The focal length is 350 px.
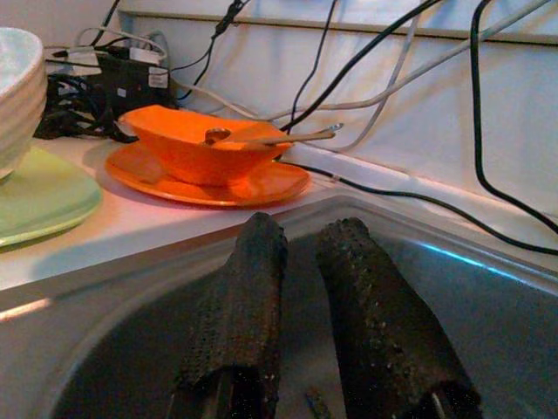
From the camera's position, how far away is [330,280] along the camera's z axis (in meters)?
0.083

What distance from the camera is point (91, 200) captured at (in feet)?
0.901

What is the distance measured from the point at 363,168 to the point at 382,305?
16.89 inches

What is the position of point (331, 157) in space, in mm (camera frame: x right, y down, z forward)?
(77, -68, 503)

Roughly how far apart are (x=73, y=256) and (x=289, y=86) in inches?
15.77

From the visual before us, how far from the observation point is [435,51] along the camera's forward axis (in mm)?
384

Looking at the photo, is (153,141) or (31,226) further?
(153,141)

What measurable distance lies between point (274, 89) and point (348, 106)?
6.42 inches

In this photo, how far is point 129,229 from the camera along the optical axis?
264 mm

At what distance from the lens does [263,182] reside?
0.387m

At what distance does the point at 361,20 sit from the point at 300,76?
0.120m

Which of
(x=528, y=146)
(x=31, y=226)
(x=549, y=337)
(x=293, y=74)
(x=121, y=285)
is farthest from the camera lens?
(x=293, y=74)

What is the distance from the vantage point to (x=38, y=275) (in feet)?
0.636

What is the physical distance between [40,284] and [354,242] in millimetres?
177

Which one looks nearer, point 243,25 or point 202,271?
point 202,271

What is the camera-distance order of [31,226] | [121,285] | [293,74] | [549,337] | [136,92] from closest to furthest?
[121,285]
[31,226]
[549,337]
[293,74]
[136,92]

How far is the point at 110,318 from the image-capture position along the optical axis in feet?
0.575

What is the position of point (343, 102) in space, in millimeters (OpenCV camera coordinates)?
(89, -138, 473)

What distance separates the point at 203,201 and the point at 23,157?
5.28 inches

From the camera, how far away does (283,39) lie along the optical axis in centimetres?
51.7

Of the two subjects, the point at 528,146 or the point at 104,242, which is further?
the point at 528,146

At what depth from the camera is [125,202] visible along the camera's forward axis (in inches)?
12.09

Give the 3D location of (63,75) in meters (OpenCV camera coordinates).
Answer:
(-0.325, -0.196, 0.526)
